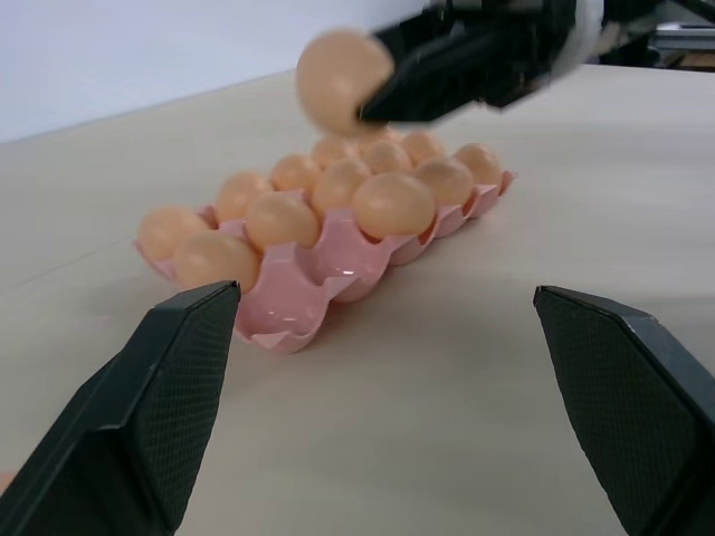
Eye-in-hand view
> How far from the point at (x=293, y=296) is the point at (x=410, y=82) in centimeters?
11.1 cm
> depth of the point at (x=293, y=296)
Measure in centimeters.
21.7 cm
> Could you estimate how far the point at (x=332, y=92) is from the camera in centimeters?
17.3 cm
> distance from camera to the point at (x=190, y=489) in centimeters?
7.4 cm
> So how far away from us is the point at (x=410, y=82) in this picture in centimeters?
16.3 cm
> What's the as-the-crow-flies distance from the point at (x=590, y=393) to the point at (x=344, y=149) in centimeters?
24.6 cm
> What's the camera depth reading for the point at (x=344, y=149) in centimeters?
29.7 cm
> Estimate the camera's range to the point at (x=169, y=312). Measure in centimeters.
7.6 cm
